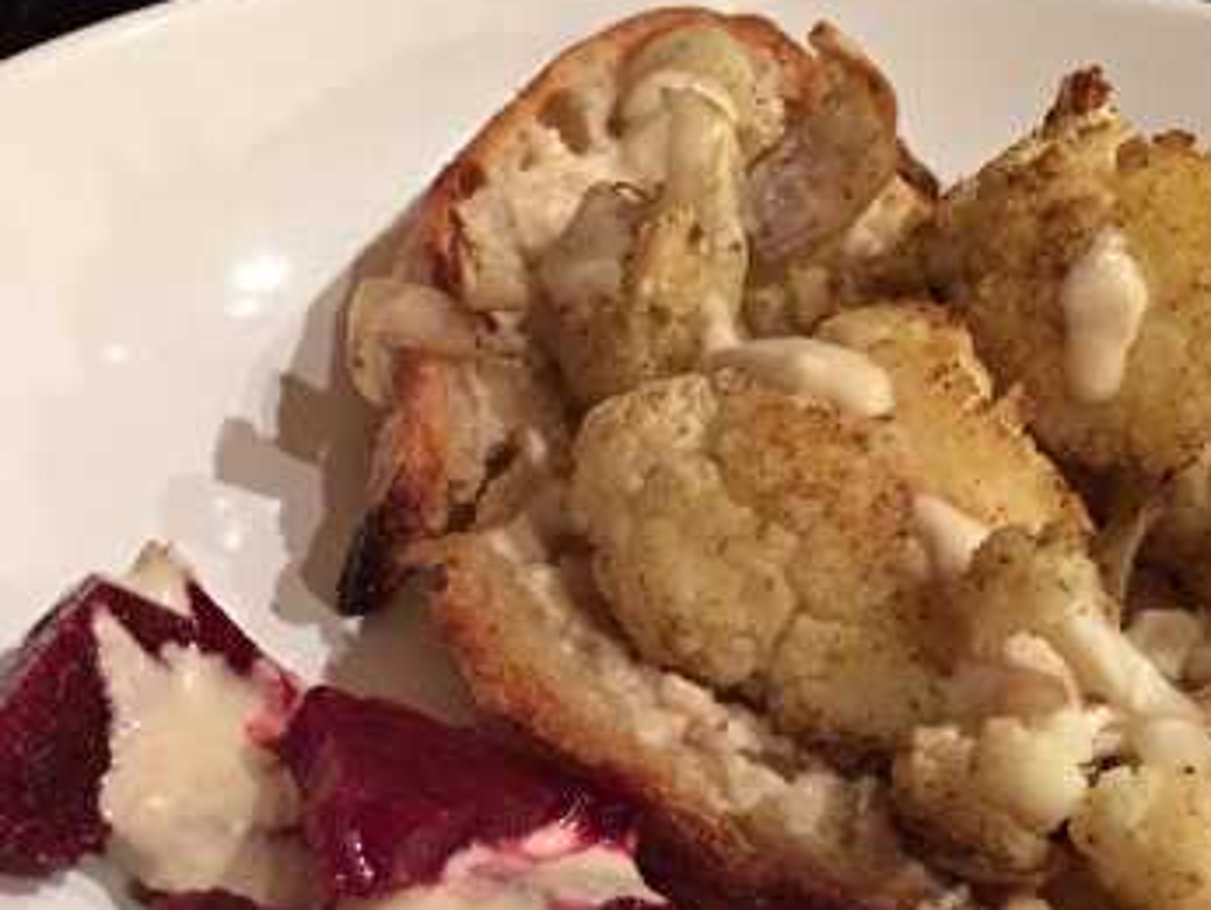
The camera sees the roasted cauliflower floret at (1111, 281) at a depth of 0.414m.
